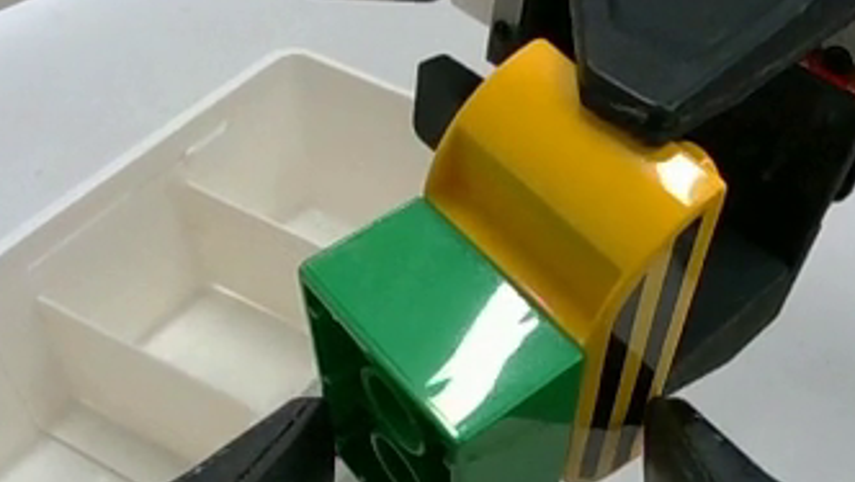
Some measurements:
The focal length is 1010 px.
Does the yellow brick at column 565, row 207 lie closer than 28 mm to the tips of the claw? No
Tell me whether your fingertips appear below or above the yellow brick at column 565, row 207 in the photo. Below
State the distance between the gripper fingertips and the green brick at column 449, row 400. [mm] 42 mm
